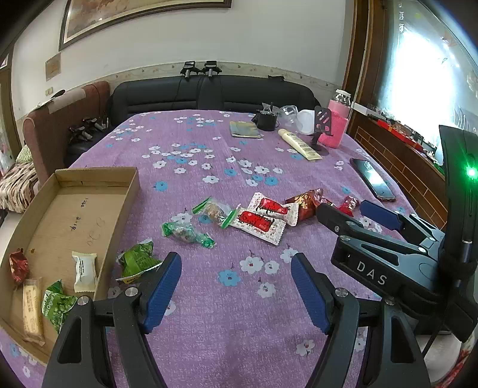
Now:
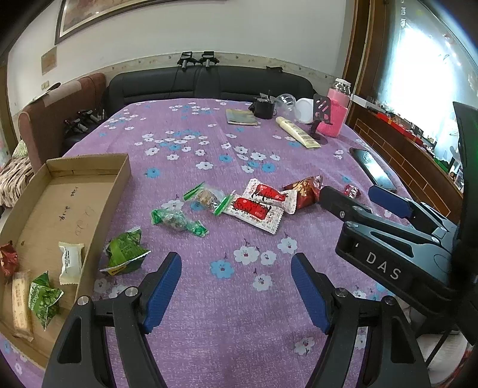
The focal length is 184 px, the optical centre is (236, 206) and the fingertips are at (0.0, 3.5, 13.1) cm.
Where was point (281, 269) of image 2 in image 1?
[284, 277]
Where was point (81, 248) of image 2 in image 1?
[94, 258]
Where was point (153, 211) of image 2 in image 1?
[163, 223]
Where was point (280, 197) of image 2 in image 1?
[282, 210]
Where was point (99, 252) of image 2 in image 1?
[112, 262]
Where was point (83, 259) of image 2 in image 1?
[98, 269]
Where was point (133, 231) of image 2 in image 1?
[145, 243]
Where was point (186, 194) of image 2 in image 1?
[195, 208]
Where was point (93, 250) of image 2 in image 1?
[108, 261]
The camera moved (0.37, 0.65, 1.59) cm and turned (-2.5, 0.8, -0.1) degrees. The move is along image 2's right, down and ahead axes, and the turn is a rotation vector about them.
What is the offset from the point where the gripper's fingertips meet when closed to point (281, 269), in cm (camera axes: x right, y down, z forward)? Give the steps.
Same point in image 1: (284, 277)
Lens distortion: small
Without the rotation = (284, 277) rotated by (2.5, -0.8, 0.1) degrees = (280, 268)
Disparity in x = 280 - 281 = -1 px, too small to triangulate
Depth by eye: about 18.0 cm
Right of the camera: about 4.8 cm
Down from the camera: about 6.6 cm
From the fingertips = (right, down, depth) - fingertips = (4.8, 6.6, 18.0) - (0.0, 3.5, 13.1) = (4.8, 3.1, 4.9) cm
Would closing now pinch that exact spot? no
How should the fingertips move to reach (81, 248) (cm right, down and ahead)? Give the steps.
Same point in image 1: (94, 258)
Lens distortion: too large to triangulate
Depth by eye: about 14.8 cm
Right of the camera: about -17.5 cm
Down from the camera: about 4.8 cm
From the fingertips = (right, down, depth) - fingertips = (-17.5, 4.8, 14.8) - (0.0, 3.5, 13.1) = (-17.5, 1.3, 1.7) cm
Would closing now pinch that exact spot? no
